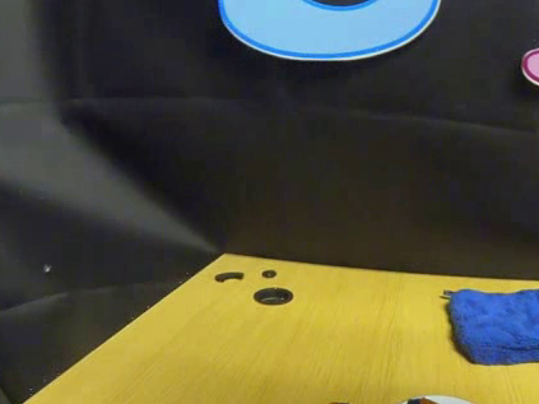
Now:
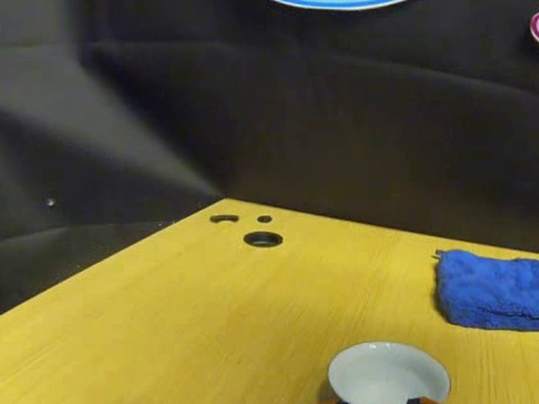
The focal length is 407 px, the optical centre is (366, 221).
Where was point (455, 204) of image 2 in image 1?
[457, 243]
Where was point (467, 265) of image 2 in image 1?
[478, 305]
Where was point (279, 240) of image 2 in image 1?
[289, 295]
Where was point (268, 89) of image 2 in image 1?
[262, 143]
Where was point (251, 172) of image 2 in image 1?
[247, 226]
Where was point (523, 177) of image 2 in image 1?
[520, 212]
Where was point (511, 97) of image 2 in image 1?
[505, 137]
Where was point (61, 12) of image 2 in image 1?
[37, 66]
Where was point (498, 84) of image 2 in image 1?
[492, 126]
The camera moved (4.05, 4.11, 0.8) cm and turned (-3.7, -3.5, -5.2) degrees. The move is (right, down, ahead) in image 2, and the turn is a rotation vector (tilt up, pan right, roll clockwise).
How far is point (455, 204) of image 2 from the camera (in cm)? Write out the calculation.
In image 1: (457, 243)
Lens distortion: small
With the camera's turn undone = (457, 243) rotated by (3.7, 3.5, 5.2) degrees = (482, 226)
Shift in x = 482 − 455 = 27 px
Pixels from centre = 482 − 366 = 116 px
Depth = (focal length × move right − pixels from centre × move ahead) / shift = (407 × 4.05 − 116 × 0.8) / 27 = (1648.35 − 92.8) / 27 = 1555.55 / 27 = 57.6 cm
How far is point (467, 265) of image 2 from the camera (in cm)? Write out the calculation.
In image 1: (478, 305)
Lens distortion: too large to triangulate
Depth by eye ≈ 48.2 cm
